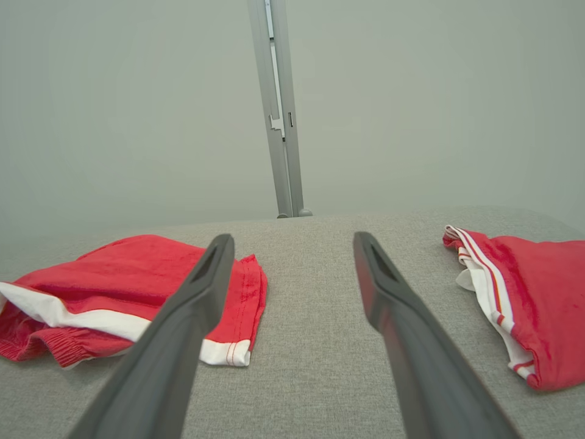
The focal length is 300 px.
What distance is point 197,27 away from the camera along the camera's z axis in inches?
25.83

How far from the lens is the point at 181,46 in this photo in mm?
674

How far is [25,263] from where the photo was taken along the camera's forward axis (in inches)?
17.72

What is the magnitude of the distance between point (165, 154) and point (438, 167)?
27.65 inches

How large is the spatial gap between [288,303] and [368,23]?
631 millimetres

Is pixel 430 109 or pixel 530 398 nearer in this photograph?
pixel 530 398

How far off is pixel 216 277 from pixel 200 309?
0.035ft

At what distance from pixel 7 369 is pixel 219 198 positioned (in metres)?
0.60

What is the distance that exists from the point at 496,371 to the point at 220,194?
2.355ft

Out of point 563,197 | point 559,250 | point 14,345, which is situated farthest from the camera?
point 563,197

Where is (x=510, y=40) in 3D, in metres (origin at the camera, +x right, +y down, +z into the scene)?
(0.467, -0.383, 0.638)

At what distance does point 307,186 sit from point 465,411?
766 millimetres

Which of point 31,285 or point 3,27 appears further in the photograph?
point 3,27

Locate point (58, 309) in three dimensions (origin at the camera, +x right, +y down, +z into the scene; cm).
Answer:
(-20.9, 8.1, 25.8)

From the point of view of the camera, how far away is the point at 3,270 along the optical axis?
43.8 centimetres

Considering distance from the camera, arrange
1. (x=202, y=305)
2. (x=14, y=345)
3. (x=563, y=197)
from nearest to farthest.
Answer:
1. (x=202, y=305)
2. (x=14, y=345)
3. (x=563, y=197)

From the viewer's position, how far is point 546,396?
0.21 metres

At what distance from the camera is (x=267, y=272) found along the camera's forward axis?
357 mm

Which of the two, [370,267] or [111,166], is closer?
[370,267]

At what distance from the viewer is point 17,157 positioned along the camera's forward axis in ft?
2.64

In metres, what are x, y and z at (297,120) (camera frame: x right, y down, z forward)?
(0.012, -0.243, 0.741)

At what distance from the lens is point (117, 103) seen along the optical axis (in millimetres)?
733

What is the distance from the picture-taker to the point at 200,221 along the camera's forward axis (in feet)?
2.82
